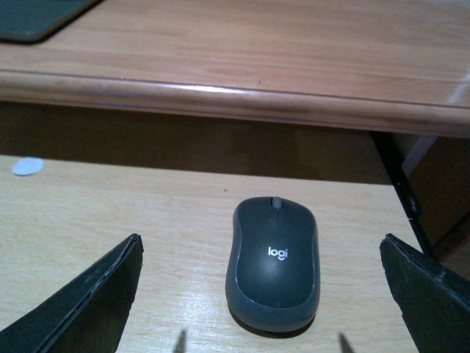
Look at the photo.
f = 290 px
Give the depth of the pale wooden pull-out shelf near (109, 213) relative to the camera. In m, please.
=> 0.225
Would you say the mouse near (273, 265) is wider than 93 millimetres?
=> No.
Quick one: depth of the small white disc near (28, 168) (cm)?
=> 24.9
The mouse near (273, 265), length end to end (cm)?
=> 8.8
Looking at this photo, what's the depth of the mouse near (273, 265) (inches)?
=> 6.5
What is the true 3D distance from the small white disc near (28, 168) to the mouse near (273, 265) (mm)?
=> 224
